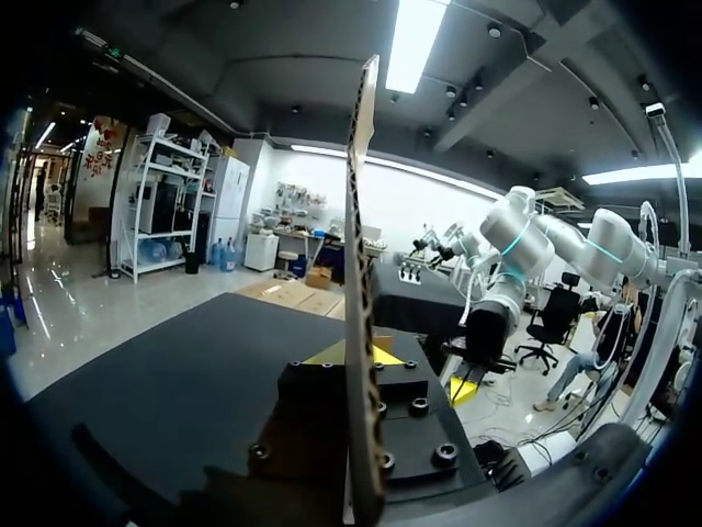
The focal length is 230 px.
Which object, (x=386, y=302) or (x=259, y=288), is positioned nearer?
(x=386, y=302)

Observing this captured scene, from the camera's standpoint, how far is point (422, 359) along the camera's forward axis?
0.574 meters

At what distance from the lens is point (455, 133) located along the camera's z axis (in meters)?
3.166

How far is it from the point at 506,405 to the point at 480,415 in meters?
0.321

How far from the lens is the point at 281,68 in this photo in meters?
2.643

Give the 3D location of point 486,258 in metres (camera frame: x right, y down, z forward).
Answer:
(0.822, 0.006, 1.264)

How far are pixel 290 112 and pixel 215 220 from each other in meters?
2.879

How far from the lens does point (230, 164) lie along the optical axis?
3440 mm

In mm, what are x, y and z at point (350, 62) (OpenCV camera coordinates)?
(-38, -2735, 2390)

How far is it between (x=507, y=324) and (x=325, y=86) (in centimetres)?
424.2

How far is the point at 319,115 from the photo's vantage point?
4.280 meters

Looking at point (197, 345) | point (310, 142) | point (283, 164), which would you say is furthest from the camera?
point (283, 164)

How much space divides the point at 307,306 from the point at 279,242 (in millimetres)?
3383

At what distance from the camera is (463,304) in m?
1.265

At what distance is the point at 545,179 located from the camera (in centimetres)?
378.4

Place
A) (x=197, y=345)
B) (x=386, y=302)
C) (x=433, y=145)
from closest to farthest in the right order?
(x=197, y=345) → (x=386, y=302) → (x=433, y=145)

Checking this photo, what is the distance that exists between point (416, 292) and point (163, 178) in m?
3.523

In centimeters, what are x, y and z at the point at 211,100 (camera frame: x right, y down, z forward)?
(-232.4, -257.1, 260.5)

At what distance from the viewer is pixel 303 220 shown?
498.8cm

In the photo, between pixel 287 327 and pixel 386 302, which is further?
pixel 386 302

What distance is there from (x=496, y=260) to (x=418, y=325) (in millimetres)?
641

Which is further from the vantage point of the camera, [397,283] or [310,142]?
[310,142]

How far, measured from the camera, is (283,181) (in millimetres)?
4930
